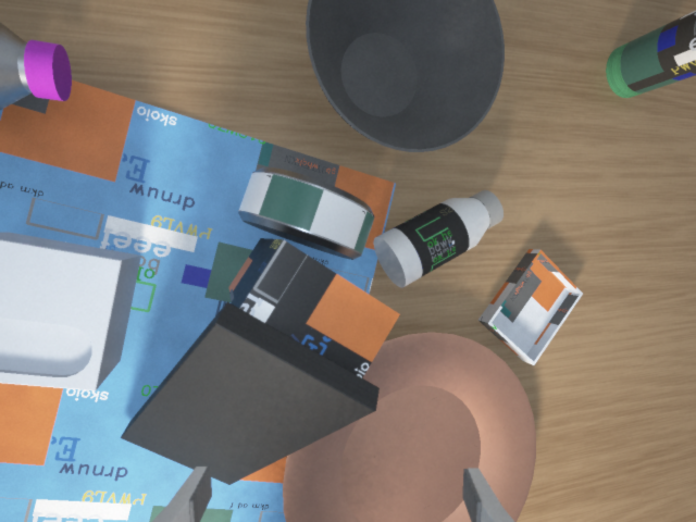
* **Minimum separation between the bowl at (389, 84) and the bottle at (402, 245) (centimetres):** 4.9 cm
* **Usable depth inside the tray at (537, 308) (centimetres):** 1.2 cm
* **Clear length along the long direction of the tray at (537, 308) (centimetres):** 7.7 cm
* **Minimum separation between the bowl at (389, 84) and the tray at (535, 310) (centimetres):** 14.2 cm
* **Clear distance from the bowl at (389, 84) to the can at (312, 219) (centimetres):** 4.0 cm
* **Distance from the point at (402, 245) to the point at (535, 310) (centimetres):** 17.0 cm
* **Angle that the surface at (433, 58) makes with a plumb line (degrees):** 38 deg
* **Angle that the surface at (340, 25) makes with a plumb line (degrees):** 37 deg
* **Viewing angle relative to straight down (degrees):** 17 deg
